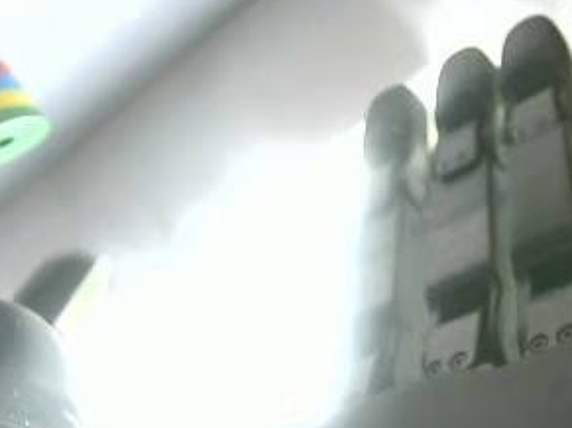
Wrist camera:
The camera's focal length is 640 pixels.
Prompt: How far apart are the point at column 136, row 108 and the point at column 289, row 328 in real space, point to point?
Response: 16.4 cm.

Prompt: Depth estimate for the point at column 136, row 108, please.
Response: 42.9 cm.

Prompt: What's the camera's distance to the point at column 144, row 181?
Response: 42.5 cm.

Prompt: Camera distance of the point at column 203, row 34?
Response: 40.5 cm.

